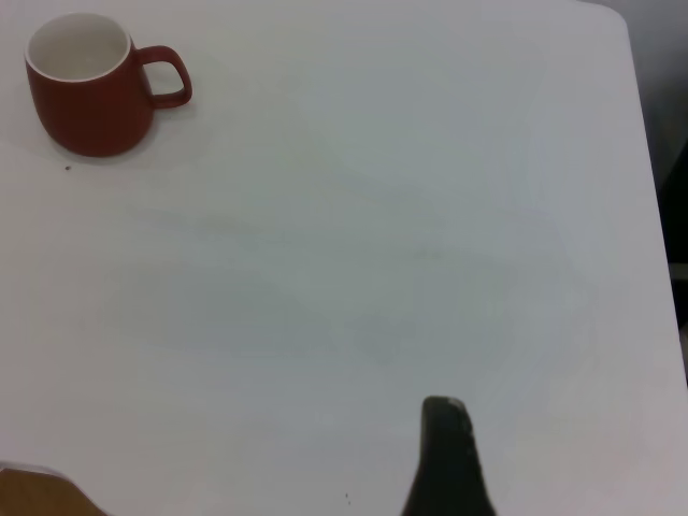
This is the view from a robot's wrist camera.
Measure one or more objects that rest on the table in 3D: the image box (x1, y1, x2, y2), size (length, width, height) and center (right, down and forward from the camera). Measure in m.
red mug: [25, 13, 192, 157]; [0.113, 0.075, 0.093]; [-0.189, -0.136, 0.545] m

